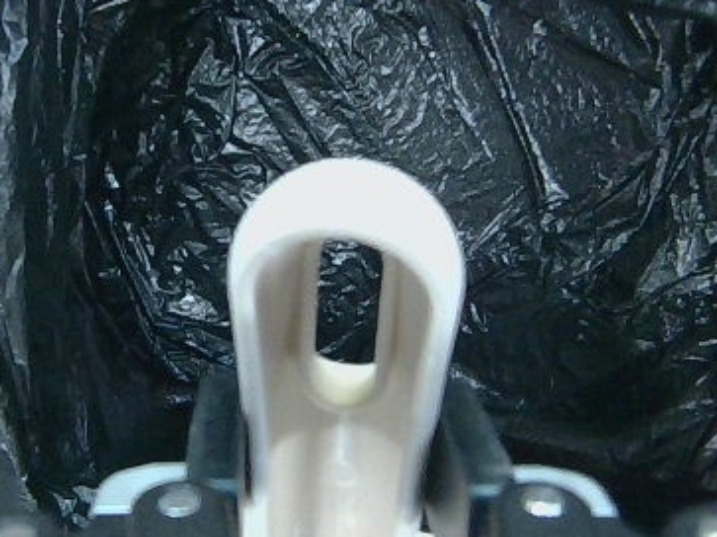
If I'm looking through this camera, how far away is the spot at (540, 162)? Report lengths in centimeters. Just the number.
36.5
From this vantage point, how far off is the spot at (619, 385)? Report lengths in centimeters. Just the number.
40.2
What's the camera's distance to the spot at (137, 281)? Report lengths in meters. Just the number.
0.396
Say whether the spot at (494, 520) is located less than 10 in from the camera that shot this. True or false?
True
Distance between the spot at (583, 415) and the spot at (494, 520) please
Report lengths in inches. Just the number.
12.3
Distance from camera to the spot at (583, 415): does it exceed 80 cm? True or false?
False
